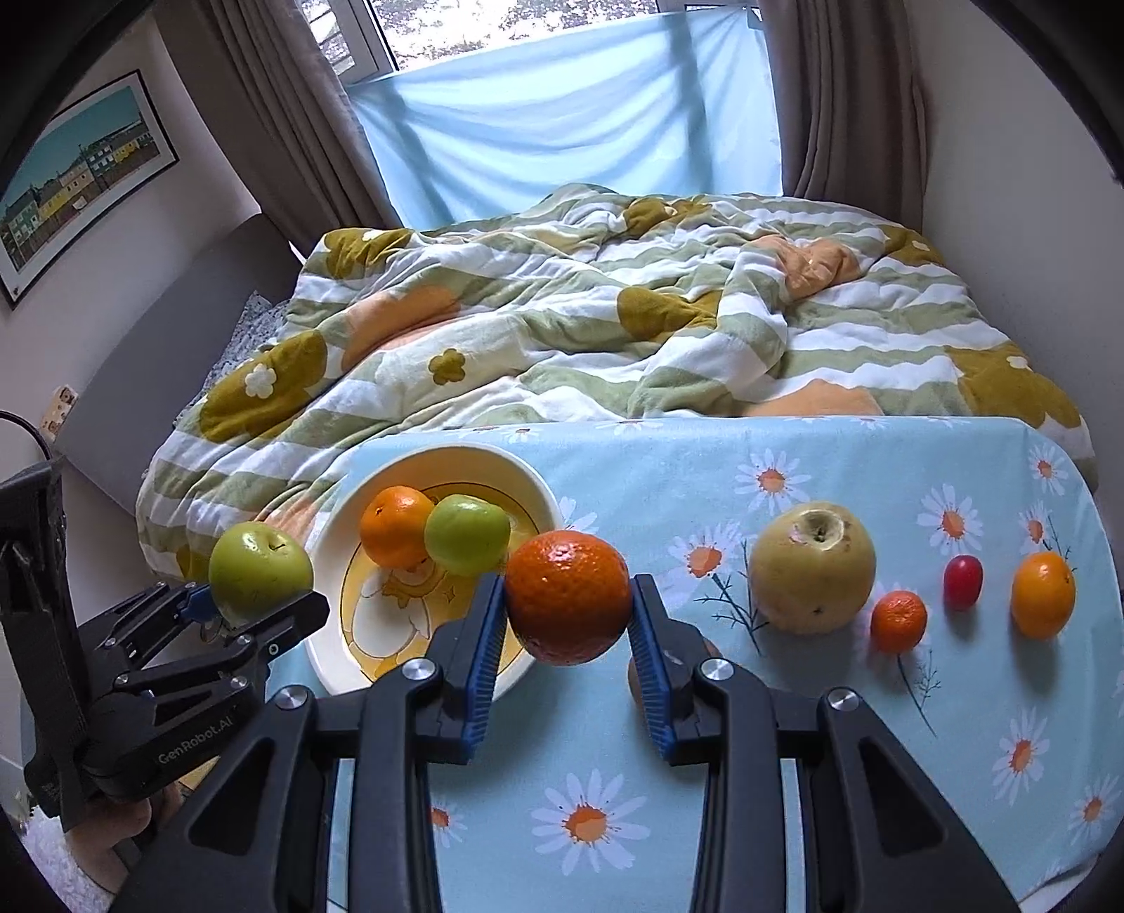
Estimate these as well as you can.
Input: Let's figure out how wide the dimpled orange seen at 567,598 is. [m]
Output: About 0.031 metres.
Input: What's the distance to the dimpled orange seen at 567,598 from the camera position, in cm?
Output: About 10.0 centimetres.
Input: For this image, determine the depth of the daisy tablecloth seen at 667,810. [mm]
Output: Roughly 172 millimetres.
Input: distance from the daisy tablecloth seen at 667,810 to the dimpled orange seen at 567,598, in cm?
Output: roughly 17.0 centimetres
